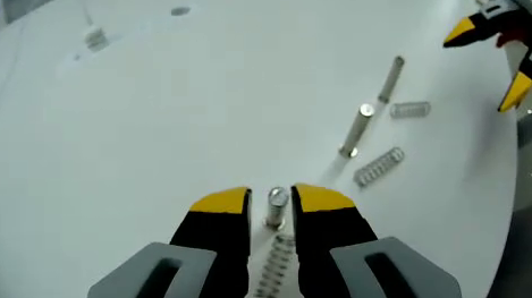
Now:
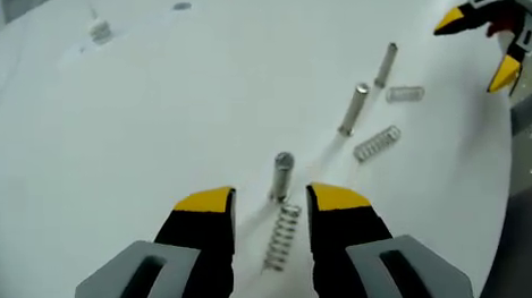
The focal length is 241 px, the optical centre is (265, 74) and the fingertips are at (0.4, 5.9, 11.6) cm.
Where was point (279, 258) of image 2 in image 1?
[273, 288]
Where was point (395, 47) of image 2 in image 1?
[401, 60]
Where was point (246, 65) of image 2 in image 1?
[245, 76]
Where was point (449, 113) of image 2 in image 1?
[456, 130]
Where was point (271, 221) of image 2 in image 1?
[267, 249]
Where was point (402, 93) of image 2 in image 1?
[407, 109]
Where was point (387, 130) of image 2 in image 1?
[390, 152]
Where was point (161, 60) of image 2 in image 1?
[157, 70]
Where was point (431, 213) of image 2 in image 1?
[435, 232]
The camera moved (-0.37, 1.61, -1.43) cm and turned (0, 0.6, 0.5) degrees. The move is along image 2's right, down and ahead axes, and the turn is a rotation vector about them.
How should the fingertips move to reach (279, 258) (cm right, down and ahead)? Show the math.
In image 1: (273, 288)
Lens distortion: too large to triangulate
Estimated depth ≈ 13.0 cm
Right of the camera ≈ 0.9 cm
Down from the camera ≈ 12.6 cm
Offset = (right, down, depth) - fingertips = (0.9, 12.6, 13.0) - (0.4, 5.9, 11.6) = (0.5, 6.7, 1.4) cm
Between the fingers? no
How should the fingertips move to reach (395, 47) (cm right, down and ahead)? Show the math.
In image 1: (401, 60)
Lens distortion: too large to triangulate
Estimated depth ≈ 23.8 cm
Right of the camera ≈ 14.3 cm
Down from the camera ≈ -3.0 cm
Offset = (right, down, depth) - fingertips = (14.3, -3.0, 23.8) - (0.4, 5.9, 11.6) = (13.9, -8.9, 12.2) cm
Between the fingers? no
